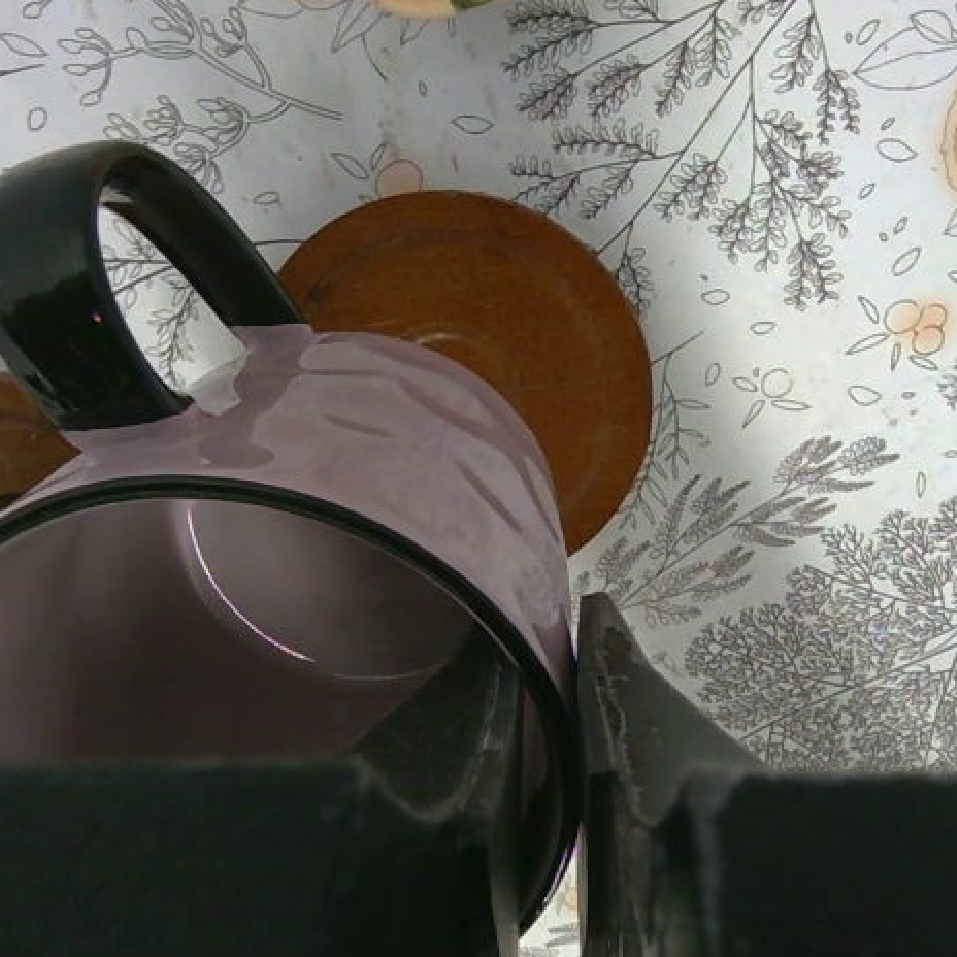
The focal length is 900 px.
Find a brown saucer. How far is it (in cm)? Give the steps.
Pixel: (442, 269)
Edge pixels: (359, 207), (645, 456)
Size in pixels = √((645 − 359)² + (456 − 207)²) = 379 px
True size ≈ 9.7 cm
Distance = focal length × true size ÷ size in pixels = 900 × 9.7 ÷ 379 = 23.0 cm
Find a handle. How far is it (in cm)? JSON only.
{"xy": [48, 304], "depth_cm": 9.6}
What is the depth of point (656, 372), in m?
0.244
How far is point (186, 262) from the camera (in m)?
0.124
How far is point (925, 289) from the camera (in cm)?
23.3
